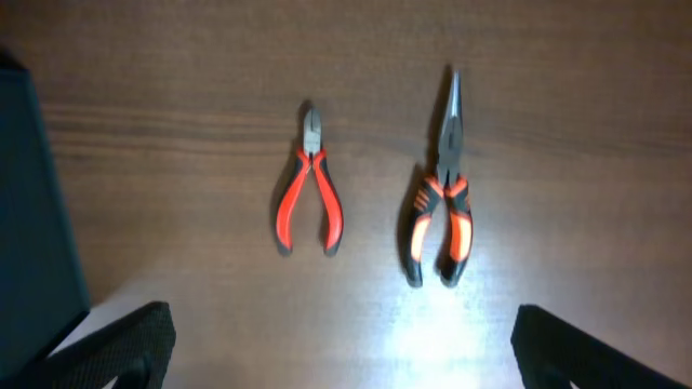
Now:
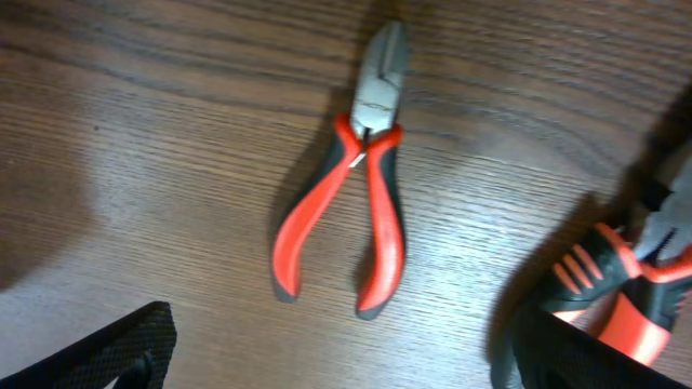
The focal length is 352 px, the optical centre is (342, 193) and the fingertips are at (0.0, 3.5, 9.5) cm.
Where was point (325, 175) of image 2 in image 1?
[295, 179]
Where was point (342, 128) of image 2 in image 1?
[300, 153]
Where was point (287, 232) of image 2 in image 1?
[280, 215]
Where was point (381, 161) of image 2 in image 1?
[320, 166]
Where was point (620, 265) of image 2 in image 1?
[433, 191]
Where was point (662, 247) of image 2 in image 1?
[448, 180]
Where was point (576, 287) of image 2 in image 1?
[423, 209]
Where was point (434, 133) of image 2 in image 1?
[340, 151]
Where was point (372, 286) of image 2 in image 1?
[329, 234]
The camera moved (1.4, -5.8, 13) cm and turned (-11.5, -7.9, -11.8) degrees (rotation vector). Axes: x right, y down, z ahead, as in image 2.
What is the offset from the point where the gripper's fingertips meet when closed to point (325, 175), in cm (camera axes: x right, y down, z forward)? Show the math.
Same point in image 1: (295, 179)
Lens distortion: small
Without the rotation = (295, 179) rotated by (11.5, 7.9, 11.8) degrees = (354, 103)
Parallax in y = 103 - 175 = -72 px
Pixels from centre = 103 - 193 = -90 px
Depth = (focal length * move down - pixels from centre * move ahead) / parallax = (352 * (-5.8) - (-90) * 13) / (-72) = (-2041.6 - (-1170)) / (-72) = -871.6 / (-72) = 12.1 cm
Right of the camera = (x - centre x) * depth / focal length = (325 - 342) * 12.1 / 352 = -0.6 cm
Down from the camera = (y - centre y) * depth / focal length = (175 - 193) * 12.1 / 352 = -0.6 cm
From the fingertips = (right, down, depth) - fingertips = (-0.6, -0.6, 12.1) - (0.0, 3.5, 9.5) = (-0.6, -4.1, 2.6) cm
Between the fingers? no
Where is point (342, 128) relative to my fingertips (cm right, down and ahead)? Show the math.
Same point in image 1: (300, 153)
Lens distortion: small
Without the rotation = (300, 153) rotated by (11.5, 7.9, 11.8) degrees = (365, 76)
Parallax in y = 76 - 128 = -52 px
Pixels from centre = 76 - 193 = -117 px
Depth = (focal length * move down - pixels from centre * move ahead) / parallax = (352 * (-5.8) - (-117) * 13) / (-52) = (-2041.6 - (-1521)) / (-52) = -520.6 / (-52) = 10.0 cm
Right of the camera = (x - centre x) * depth / focal length = (342 - 342) * 10.0 / 352 = 0.0 cm
Down from the camera = (y - centre y) * depth / focal length = (128 - 193) * 10.0 / 352 = -1.8 cm
From the fingertips = (right, down, depth) - fingertips = (0.0, -1.8, 10.0) - (0.0, 3.5, 9.5) = (0.0, -5.3, 0.5) cm
Between the fingers? no
